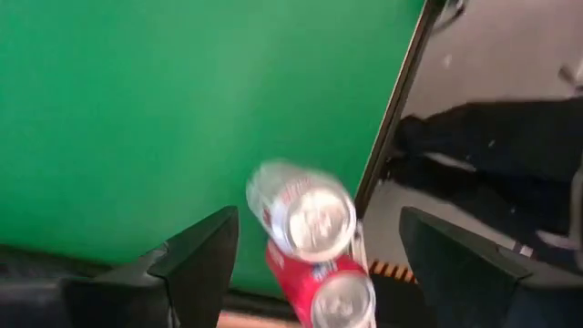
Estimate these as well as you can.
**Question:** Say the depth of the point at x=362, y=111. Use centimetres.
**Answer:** about 34.1 centimetres

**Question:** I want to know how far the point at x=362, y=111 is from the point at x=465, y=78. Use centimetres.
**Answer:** about 119.4 centimetres

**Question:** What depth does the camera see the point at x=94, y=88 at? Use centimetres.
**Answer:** about 25.2 centimetres

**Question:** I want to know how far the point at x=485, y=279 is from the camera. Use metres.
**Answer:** about 0.066 metres

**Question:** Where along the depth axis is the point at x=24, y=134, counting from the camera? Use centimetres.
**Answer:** about 24.1 centimetres

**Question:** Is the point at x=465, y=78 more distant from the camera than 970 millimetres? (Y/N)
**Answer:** Y

